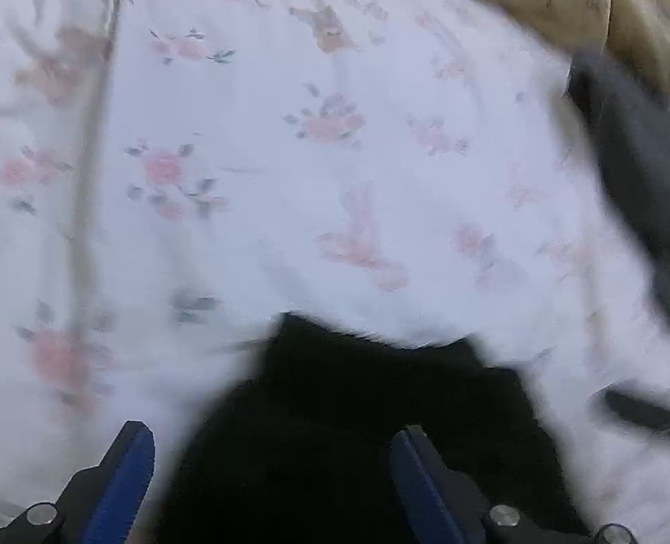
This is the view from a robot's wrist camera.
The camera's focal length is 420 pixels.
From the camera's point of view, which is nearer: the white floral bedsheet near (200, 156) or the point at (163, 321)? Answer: the point at (163, 321)
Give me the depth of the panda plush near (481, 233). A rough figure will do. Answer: not in the image
